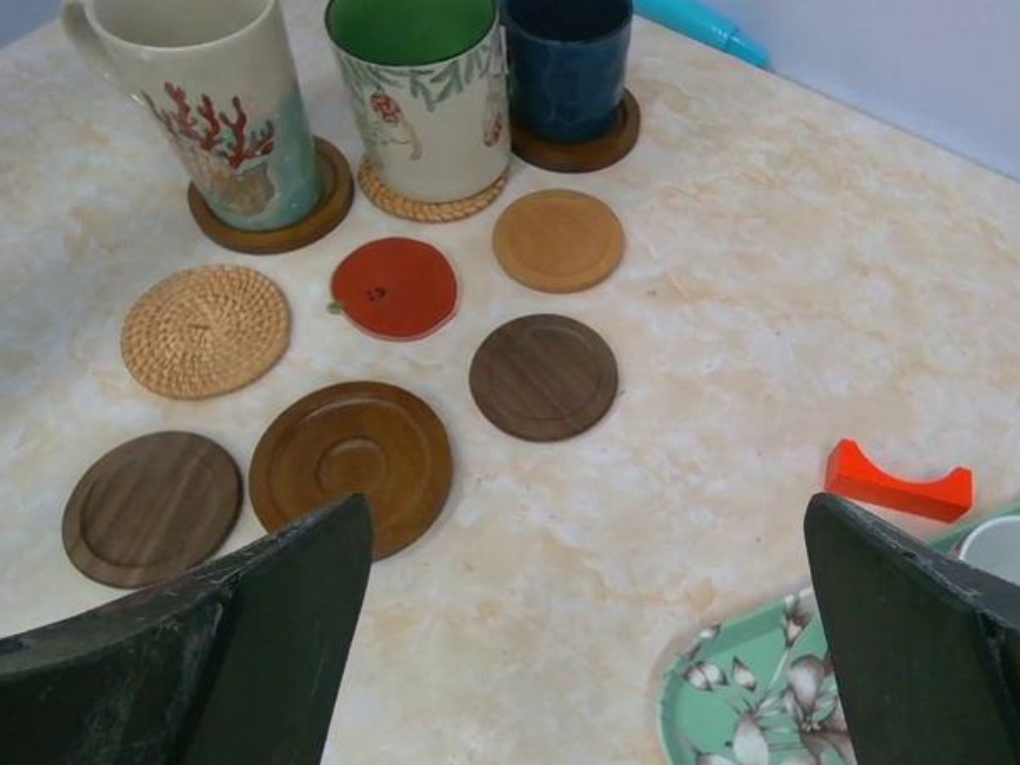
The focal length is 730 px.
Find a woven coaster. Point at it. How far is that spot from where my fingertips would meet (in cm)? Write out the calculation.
Where the fingertips would meet: pixel (588, 508), depth ≈ 14.9 cm
Woven coaster: pixel (205, 339), depth ≈ 44.2 cm
Ahead = object depth - fingertip depth = 44.2 - 14.9 = 29.3 cm
Right of the fingertips ≈ -24.3 cm
Down from the fingertips ≈ -6.2 cm
Total distance = √(ahead² + right² + down²) = √(29.3² + (-24.3)² + (-6.2)²) = 38.6 cm
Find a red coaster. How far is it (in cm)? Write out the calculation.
Position in the image: (391, 281)
Edges: (331, 288), (457, 288)
Size in the image = 457 - 331 = 126 px
Actual size ≈ 8.1 cm
Depth = focal length · actual size / size in the image = 730 · 8.1 / 126 = 46.9 cm
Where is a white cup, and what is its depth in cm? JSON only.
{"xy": [1014, 546], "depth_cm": 32.9}
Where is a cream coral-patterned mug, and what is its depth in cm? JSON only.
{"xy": [195, 57], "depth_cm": 36.5}
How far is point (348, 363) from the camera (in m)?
0.447
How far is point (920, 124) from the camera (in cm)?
60.2
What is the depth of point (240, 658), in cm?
9.2
